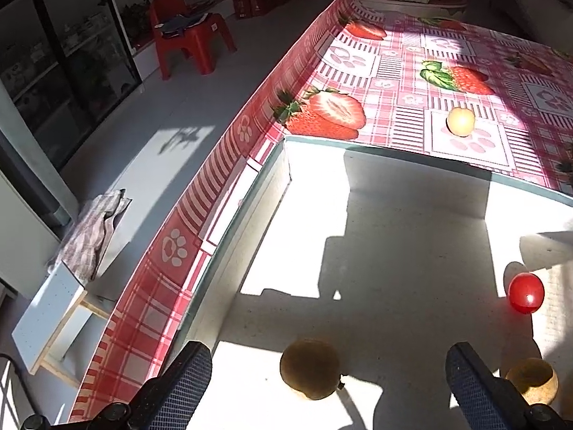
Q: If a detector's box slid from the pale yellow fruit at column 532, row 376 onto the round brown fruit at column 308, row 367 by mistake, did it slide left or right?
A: left
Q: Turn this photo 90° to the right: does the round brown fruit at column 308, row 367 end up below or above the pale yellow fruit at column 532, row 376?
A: above
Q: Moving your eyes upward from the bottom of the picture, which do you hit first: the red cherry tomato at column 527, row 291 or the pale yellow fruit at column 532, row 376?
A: the pale yellow fruit
